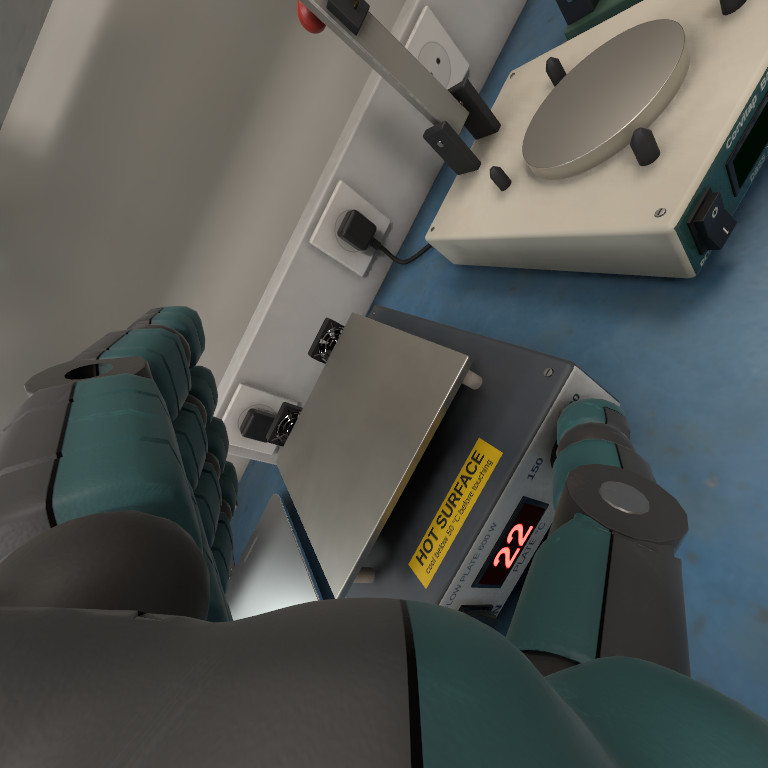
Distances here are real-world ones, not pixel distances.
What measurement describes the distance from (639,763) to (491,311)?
31.7 cm

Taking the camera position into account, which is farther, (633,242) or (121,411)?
(633,242)

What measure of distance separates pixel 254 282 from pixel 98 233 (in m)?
0.204

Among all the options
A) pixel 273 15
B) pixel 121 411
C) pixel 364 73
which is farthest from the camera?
pixel 364 73

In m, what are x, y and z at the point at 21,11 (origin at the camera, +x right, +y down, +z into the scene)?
(-0.333, -0.342, 0.320)

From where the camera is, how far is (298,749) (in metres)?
0.022

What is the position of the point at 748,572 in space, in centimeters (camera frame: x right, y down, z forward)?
(16.0, 8.3, 15.3)

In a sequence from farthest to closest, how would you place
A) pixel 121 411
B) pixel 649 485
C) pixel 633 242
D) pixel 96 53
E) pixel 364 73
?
1. pixel 364 73
2. pixel 96 53
3. pixel 633 242
4. pixel 649 485
5. pixel 121 411

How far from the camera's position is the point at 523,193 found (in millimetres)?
264

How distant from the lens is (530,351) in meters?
0.192

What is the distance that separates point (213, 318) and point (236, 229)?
0.144m

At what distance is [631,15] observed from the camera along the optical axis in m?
0.244

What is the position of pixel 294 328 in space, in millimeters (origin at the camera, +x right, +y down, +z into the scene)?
(-118, -73, 462)

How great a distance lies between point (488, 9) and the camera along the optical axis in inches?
17.68

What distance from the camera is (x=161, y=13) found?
1.411 feet

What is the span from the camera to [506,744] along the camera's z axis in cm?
2.2

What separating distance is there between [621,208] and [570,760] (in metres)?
0.247

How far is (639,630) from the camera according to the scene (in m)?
0.071

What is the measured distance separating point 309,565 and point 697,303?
0.399m

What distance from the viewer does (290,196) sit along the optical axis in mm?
562

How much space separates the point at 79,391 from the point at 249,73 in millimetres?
613

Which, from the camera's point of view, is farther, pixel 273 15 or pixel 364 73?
pixel 364 73

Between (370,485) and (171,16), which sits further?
(171,16)
